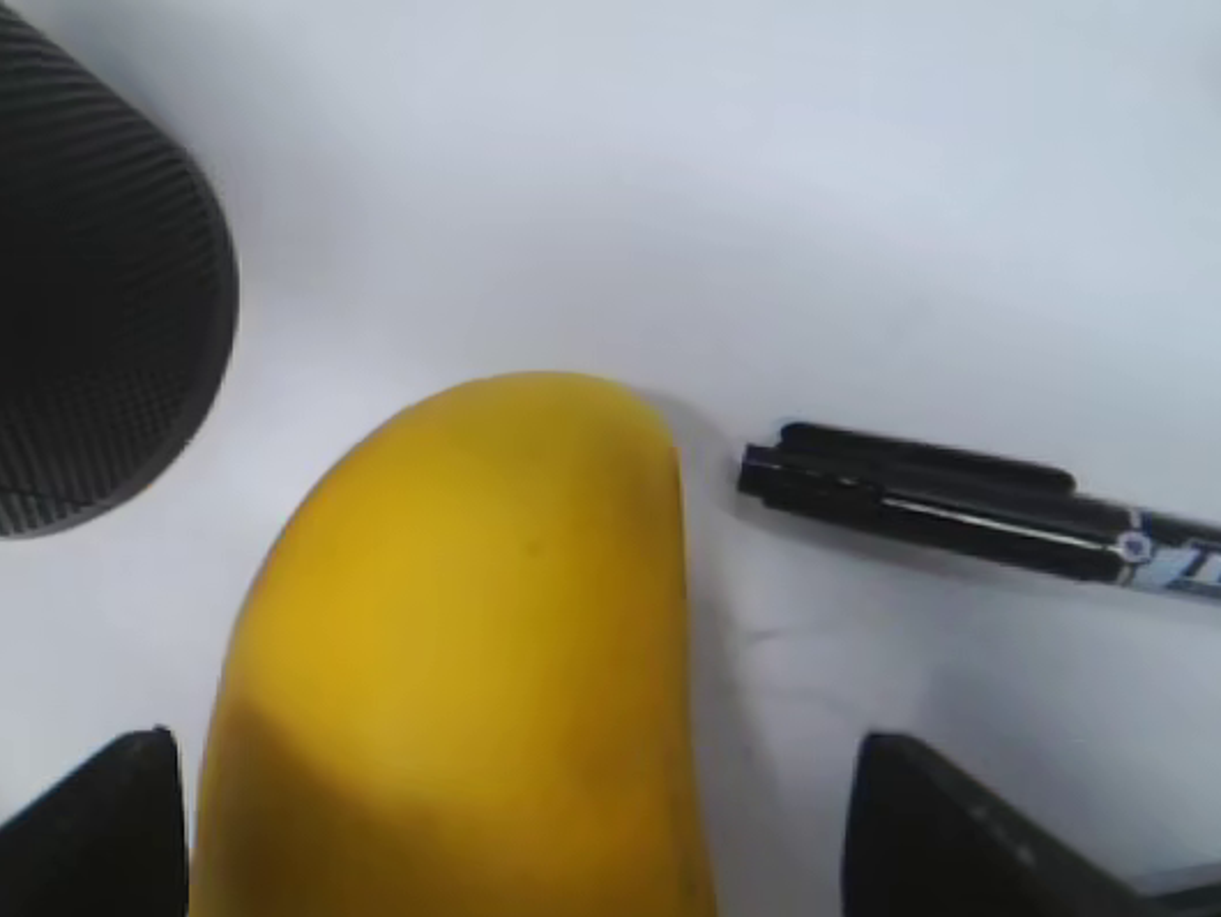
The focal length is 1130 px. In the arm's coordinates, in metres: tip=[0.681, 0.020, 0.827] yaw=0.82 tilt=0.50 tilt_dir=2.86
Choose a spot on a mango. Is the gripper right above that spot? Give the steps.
Mango: pixel (461, 763)
Going straight down, the gripper lands at: (509, 847)
Gap right in the picture ≈ 0.000 m
Gap up in the picture ≈ 0.011 m
Picture right, in the arm's axes = (cos(yaw), sin(yaw)) = (cos(0.82), sin(0.82)) = (0.682, 0.731)
Picture up, in the arm's axes = (-sin(yaw), cos(yaw)) = (-0.731, 0.682)
Move = gap right × picture right + gap up × picture up = 0.000 × (0.682, 0.731) + 0.011 × (-0.731, 0.682) = (-0.008, 0.008) m
Target = tip + move = (0.681, 0.020) + (-0.008, 0.008) = (0.673, 0.028) m
Length of the move = √((-0.008)² + 0.008²) = 0.011 m
Lined up (within 0.02 m)? 0.011 < 0.02, so yes
